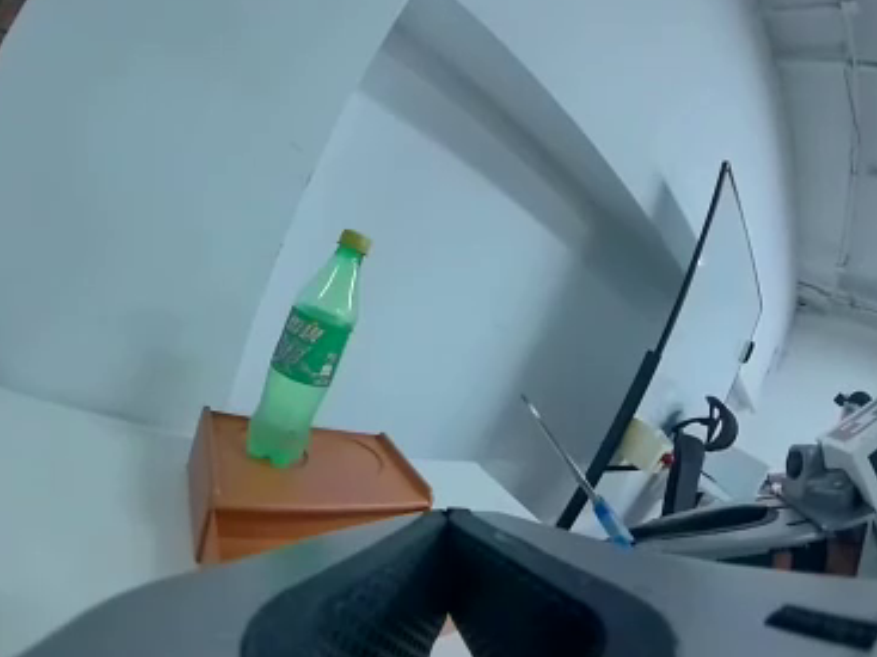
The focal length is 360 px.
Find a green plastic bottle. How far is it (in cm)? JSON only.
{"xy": [323, 316], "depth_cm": 30.7}
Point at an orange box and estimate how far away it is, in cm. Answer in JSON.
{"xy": [249, 507], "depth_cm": 26.3}
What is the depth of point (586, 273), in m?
1.01
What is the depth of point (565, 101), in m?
0.59
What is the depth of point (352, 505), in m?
0.33
